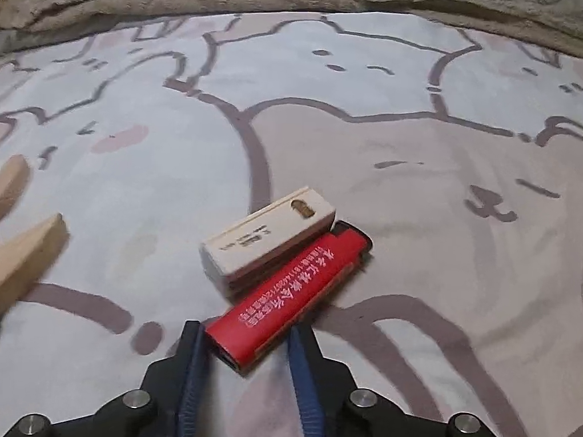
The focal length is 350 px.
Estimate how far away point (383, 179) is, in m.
0.18
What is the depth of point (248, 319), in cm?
11.7
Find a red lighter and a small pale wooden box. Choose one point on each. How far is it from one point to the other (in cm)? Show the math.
Red lighter: at (290, 296), depth ≈ 12.2 cm
Small pale wooden box: at (266, 243), depth ≈ 13.2 cm
Gap in the image plane ≈ 2.0 cm
Depth gap = 13.2 - 12.2 = 1.0 cm
Distance = √(gap in the image plane² + depth gap²) = √(2.0² + 1.0²) = 2.2 cm
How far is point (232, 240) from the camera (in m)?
0.13
